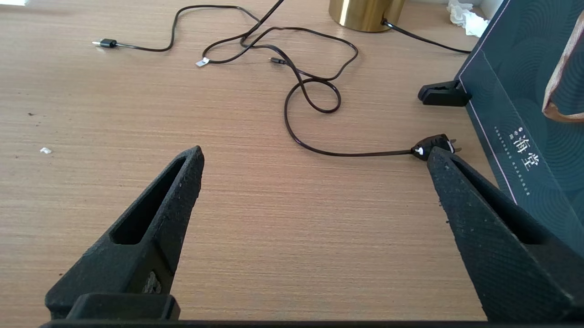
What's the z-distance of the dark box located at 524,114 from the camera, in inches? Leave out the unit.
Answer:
12.0
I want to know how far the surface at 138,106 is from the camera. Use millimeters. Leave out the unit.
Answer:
363
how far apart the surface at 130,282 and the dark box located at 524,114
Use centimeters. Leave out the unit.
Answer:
37.5
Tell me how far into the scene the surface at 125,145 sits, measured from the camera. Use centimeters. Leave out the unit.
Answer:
33.1
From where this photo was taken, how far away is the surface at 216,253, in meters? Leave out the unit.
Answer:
0.274
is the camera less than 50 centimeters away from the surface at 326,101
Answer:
yep
